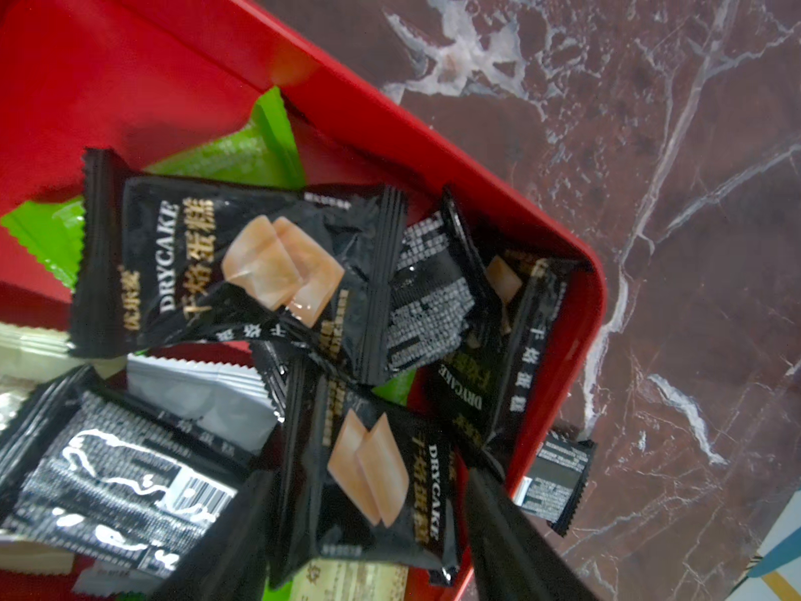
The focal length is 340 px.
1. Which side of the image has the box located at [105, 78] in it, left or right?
left
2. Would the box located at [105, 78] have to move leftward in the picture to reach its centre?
no
